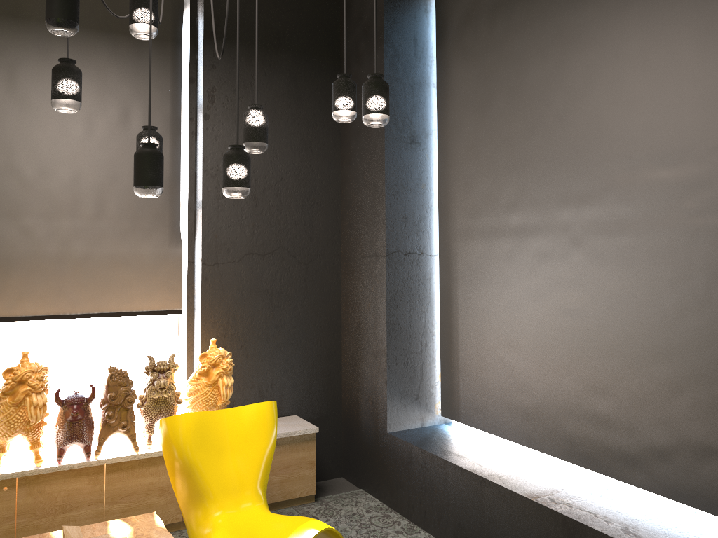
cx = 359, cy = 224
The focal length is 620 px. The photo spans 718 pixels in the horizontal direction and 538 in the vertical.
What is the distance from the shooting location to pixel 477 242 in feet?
13.5

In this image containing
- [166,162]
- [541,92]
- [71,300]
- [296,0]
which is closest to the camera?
[541,92]

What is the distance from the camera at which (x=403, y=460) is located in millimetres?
4057

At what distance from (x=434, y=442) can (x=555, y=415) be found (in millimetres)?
881

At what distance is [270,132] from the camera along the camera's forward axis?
4682 mm

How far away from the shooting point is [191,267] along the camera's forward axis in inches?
179

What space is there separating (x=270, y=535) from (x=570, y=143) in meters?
2.56

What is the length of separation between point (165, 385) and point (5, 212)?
1552 mm

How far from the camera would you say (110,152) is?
14.2 feet

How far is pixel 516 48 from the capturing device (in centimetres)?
383

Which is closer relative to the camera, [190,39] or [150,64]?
[150,64]

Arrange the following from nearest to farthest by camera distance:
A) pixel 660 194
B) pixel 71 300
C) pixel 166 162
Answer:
pixel 660 194 < pixel 71 300 < pixel 166 162

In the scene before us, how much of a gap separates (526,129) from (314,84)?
73.1 inches

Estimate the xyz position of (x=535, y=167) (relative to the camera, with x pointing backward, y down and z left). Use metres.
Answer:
(-3.66, -0.34, -1.04)

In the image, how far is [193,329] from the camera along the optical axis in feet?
14.9

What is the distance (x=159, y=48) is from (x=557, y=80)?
2822mm

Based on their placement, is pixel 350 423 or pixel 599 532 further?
pixel 350 423

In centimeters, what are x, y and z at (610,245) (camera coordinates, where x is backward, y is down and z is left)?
(-318, 11, -129)

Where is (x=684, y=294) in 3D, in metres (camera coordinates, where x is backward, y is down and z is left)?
(-2.82, 0.32, -1.48)

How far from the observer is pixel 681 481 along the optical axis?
9.24 ft

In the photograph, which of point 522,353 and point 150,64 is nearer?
point 150,64

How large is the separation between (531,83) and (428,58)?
108 cm

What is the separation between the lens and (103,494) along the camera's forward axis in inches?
143
